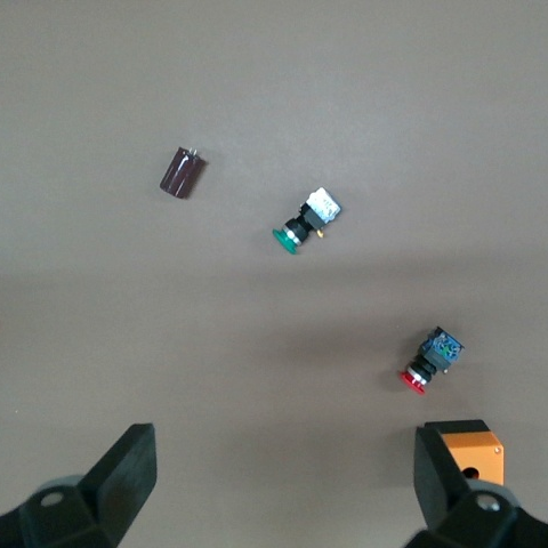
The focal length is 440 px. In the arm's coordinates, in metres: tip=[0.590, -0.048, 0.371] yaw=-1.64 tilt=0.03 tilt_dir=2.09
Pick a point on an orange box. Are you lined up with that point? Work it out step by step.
Orange box: pixel (469, 448)
Spot straight below the gripper: (313, 284)
Offset right in the picture: about 0.176 m
Offset up in the picture: about -0.182 m
Picture right, in the arm's axes = (cos(yaw), sin(yaw)) = (cos(-1.64), sin(-1.64)) = (-0.069, -0.998)
Picture up, in the arm's axes = (-sin(yaw), cos(yaw)) = (0.998, -0.069)
Move = offset right * picture right + offset up * picture up = 0.176 * (-0.069, -0.998) + (-0.182) * (0.998, -0.069) = (-0.194, -0.163) m
Target = tip + move = (0.590, -0.048) + (-0.194, -0.163) = (0.396, -0.211) m
Distance to move = sqrt((-0.194)^2 + (-0.163)^2) = 0.253 m
Lined up (within 0.02 m)? 0.253 >= 0.02, so no
